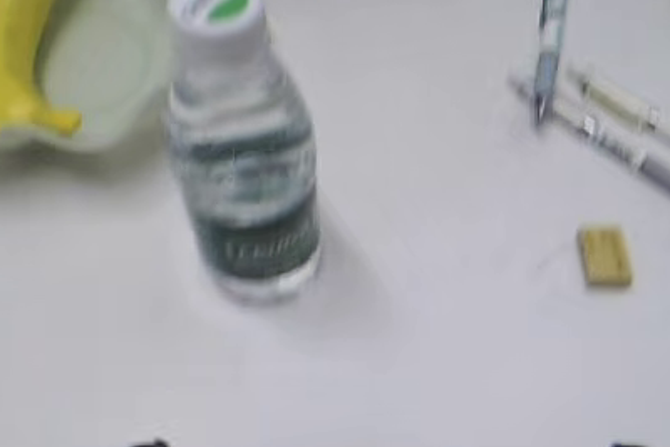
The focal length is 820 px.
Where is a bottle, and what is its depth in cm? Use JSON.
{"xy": [242, 161], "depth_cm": 30.4}
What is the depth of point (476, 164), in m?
0.447
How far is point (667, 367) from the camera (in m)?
0.388
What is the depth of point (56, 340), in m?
0.389
